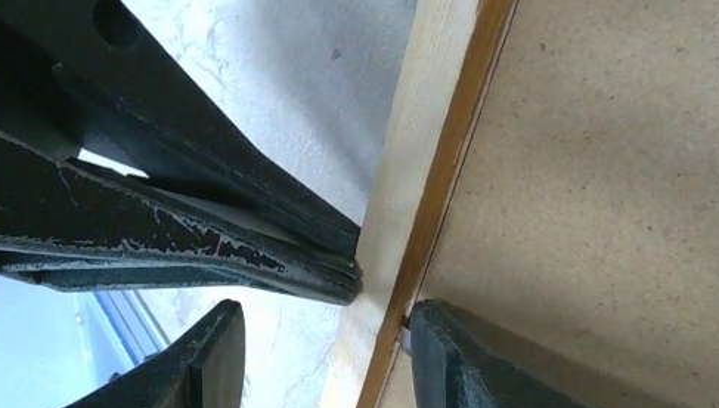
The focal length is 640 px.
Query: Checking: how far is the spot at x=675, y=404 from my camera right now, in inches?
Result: Somewhere near 4.1 inches.
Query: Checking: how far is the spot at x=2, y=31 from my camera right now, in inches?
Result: Somewhere near 3.8 inches.
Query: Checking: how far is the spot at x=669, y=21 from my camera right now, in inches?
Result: Somewhere near 3.7 inches.
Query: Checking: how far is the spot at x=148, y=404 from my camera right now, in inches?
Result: Somewhere near 3.2 inches.
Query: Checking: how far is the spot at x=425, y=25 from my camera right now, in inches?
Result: Somewhere near 4.7 inches.
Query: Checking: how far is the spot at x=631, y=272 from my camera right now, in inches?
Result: Somewhere near 4.2 inches.
